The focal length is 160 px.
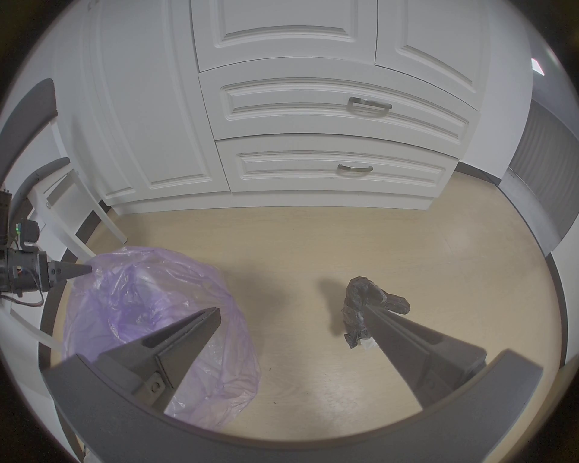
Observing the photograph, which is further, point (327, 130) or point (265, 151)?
point (265, 151)

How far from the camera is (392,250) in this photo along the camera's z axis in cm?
43.2

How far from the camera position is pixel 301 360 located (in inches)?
10.57

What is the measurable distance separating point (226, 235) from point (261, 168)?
241mm

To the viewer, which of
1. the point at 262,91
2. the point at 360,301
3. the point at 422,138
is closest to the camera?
the point at 360,301

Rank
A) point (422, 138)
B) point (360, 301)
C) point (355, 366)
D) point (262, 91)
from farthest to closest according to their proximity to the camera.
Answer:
point (422, 138) → point (262, 91) → point (355, 366) → point (360, 301)

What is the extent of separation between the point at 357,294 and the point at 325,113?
1.279ft

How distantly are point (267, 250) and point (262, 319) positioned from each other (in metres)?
0.19

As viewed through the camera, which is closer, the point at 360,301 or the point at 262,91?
the point at 360,301

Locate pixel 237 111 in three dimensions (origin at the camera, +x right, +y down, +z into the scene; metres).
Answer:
(-0.125, -0.292, 0.313)

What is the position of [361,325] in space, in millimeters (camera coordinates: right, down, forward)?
(124, 160, 229)

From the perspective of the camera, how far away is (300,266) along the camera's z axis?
415 millimetres

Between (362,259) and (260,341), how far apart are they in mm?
338

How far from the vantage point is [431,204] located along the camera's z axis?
1.867ft

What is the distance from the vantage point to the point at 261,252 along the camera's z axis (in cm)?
45.0

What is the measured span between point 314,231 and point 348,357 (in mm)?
356

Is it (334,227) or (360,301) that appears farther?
(334,227)

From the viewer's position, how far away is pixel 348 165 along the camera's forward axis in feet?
1.38

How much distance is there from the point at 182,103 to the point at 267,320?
0.58 meters

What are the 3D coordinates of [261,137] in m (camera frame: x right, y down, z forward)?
(-0.072, -0.246, 0.370)

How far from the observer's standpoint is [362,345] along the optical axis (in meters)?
0.27

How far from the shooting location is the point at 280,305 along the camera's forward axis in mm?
350

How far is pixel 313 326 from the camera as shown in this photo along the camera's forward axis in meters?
0.32
